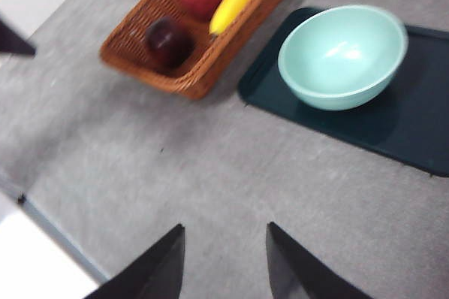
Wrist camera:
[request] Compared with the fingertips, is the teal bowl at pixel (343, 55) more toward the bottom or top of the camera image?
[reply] Top.
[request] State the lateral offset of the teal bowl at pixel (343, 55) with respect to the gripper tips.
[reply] Right: 13.9 centimeters.
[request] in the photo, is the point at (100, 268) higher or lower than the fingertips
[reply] Lower.
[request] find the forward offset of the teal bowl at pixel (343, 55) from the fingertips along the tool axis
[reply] Roughly 30.6 centimeters.
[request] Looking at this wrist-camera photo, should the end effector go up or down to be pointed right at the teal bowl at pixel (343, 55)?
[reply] Up.
